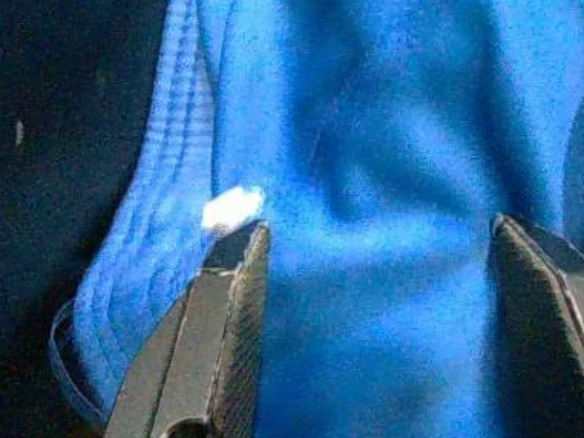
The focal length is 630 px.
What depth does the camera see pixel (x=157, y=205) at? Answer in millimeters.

132 millimeters

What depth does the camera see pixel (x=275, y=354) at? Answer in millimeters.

101 millimeters

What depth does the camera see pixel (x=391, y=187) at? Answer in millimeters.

105 millimeters

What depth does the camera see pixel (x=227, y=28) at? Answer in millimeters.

126 millimeters

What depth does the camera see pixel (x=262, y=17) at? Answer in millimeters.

124 millimeters

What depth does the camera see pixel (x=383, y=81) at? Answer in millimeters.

106 millimeters

